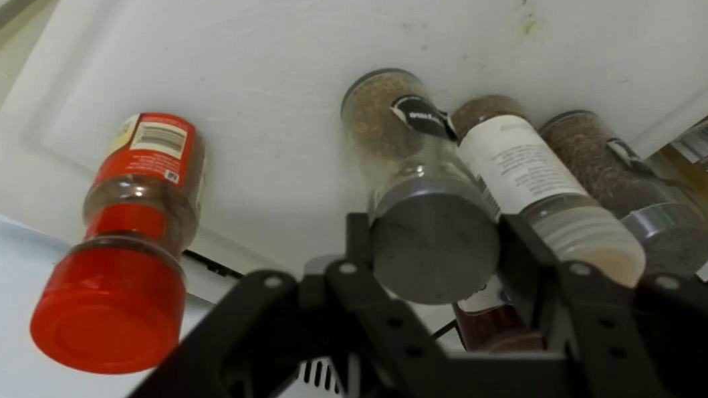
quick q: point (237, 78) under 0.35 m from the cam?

Yes.

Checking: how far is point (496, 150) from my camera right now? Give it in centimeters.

21.2 cm.

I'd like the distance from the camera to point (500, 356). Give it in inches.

3.9 in.

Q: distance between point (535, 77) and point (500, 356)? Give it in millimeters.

181 mm.

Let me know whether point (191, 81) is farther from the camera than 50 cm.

No.

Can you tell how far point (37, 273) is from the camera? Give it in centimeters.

29.0 cm.

